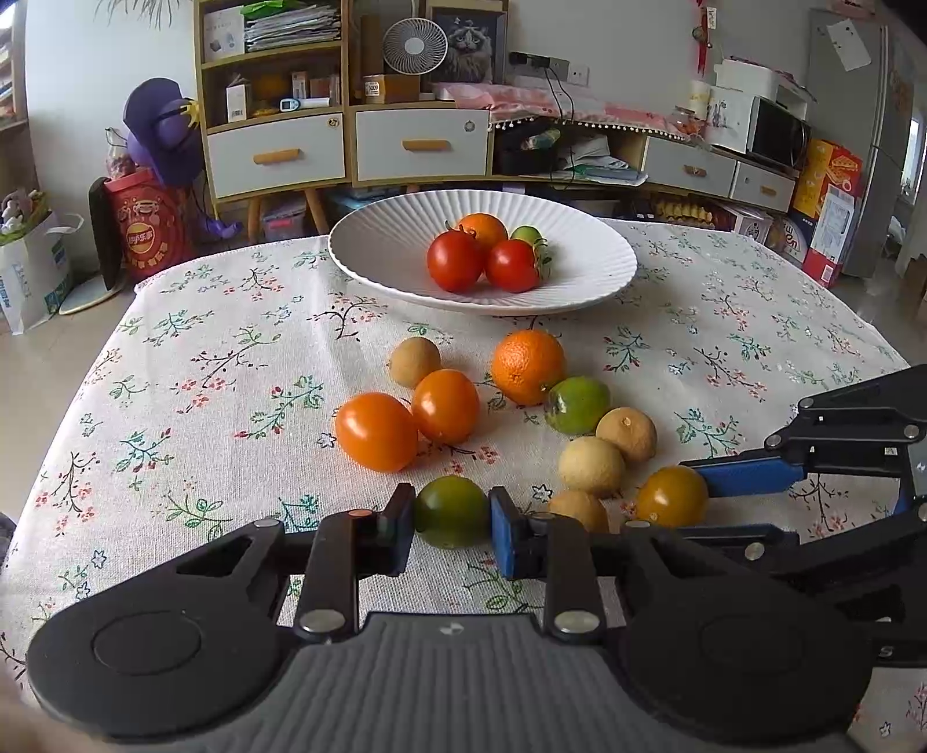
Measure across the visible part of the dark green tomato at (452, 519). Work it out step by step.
True span ≈ 2.6 cm
Edge pixels: (452, 475), (452, 549)
Span in pixels = 549 - 475 = 74 px
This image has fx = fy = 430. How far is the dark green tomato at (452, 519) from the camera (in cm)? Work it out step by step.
Depth = focal length * true span / span in pixels = 430 * 2.6 / 74 = 15.1 cm
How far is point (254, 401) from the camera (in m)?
0.207
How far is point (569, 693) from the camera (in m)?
0.042
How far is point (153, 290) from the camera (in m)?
0.303
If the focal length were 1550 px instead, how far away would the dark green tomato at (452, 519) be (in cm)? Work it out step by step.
Depth = focal length * true span / span in pixels = 1550 * 2.6 / 74 = 54.5 cm
